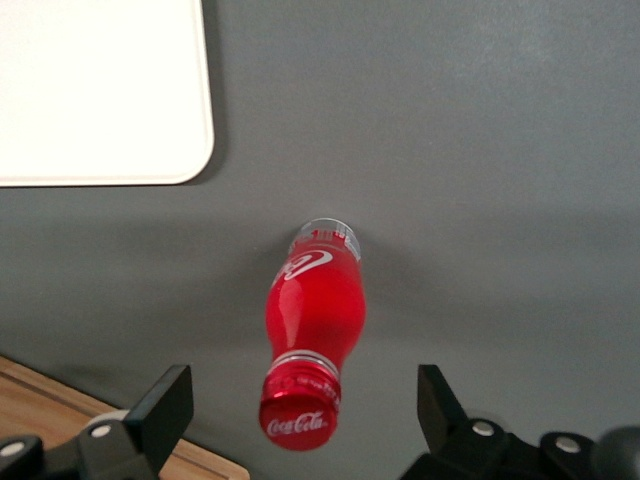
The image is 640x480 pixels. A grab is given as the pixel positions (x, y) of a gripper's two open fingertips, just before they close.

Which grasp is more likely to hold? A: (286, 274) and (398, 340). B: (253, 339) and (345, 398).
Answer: B

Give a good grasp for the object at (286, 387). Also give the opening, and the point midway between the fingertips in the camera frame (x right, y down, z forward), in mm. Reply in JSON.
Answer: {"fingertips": [[244, 343], [368, 354]], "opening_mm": 48, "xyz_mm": [-7, 42, 149]}

